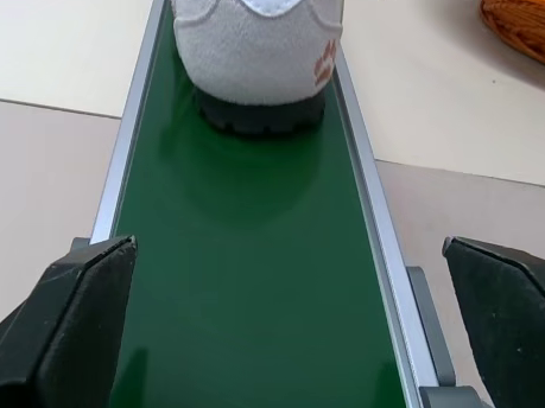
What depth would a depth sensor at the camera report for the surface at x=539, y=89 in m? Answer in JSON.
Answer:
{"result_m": 0.338}
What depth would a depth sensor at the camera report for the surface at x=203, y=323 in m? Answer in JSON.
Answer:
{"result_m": 0.116}
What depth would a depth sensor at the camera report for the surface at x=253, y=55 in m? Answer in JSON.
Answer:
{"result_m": 0.153}
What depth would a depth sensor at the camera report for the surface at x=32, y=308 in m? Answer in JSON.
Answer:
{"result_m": 0.066}
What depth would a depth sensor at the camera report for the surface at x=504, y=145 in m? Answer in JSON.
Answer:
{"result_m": 0.289}
